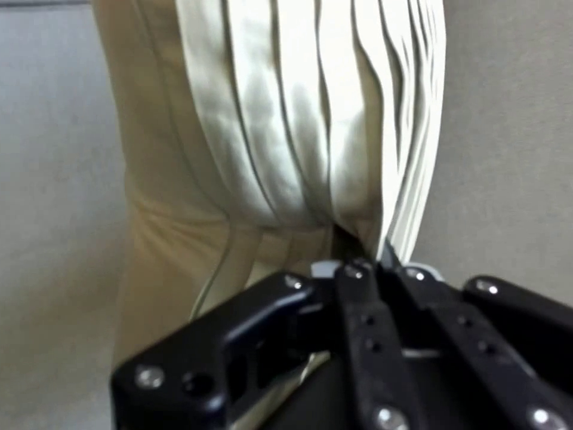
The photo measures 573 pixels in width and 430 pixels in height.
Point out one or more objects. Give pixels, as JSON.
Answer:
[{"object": "pleated white throw pillow", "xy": [268, 125]}]

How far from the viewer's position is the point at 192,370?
8.7cm

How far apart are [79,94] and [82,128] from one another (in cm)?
4.2

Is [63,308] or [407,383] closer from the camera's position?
[407,383]

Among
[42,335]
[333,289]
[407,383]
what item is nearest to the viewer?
[407,383]

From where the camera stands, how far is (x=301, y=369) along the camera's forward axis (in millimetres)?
123

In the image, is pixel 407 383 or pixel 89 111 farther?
pixel 89 111

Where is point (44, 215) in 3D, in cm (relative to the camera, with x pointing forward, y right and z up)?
(50.1, -28.2, -0.1)

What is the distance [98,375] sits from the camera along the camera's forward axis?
51.2cm

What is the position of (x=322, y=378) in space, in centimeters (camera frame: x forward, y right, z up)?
(8.9, 0.7, -3.3)

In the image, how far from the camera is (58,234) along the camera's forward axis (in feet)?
1.655

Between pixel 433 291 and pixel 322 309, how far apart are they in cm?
3.1

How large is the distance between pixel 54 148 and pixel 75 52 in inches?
4.74

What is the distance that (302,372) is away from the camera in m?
0.123

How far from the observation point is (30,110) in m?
0.504

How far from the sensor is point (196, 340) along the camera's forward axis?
0.314ft

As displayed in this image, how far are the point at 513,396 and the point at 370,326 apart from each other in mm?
30

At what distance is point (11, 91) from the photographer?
500mm
